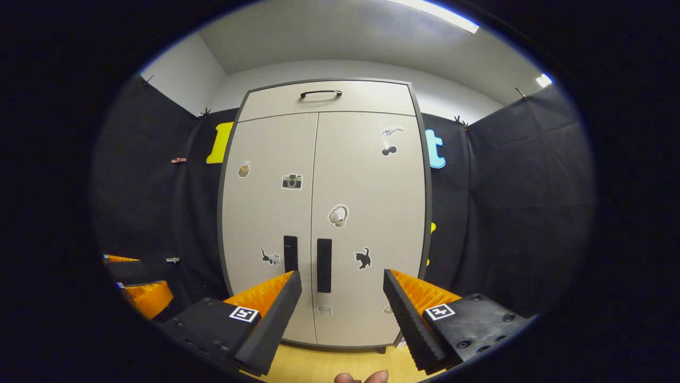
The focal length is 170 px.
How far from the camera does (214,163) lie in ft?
2.365

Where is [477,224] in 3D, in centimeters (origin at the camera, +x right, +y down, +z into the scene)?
(71.1, 16.9, 66.8)

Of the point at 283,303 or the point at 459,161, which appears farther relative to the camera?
the point at 459,161

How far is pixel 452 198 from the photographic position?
82.5 centimetres

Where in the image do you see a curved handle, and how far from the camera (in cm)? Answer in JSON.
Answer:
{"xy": [320, 91], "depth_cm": 39.0}

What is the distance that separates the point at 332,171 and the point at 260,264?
12.25 inches

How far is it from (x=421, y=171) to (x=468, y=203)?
68.5 cm

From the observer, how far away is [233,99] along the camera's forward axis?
95.0 centimetres

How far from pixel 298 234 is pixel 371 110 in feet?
1.260

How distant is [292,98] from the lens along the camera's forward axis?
1.303ft

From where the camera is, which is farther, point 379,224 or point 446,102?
point 446,102

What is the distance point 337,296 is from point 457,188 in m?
0.899

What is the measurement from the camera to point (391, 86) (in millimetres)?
386

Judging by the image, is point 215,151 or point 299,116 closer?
point 299,116

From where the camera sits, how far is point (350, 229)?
0.350 m

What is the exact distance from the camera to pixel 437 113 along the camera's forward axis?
93.8 centimetres

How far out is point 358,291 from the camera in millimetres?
337

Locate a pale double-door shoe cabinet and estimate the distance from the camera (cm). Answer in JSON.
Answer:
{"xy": [324, 213], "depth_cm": 35.6}

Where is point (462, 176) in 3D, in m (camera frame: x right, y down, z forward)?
(0.717, -0.130, 0.816)
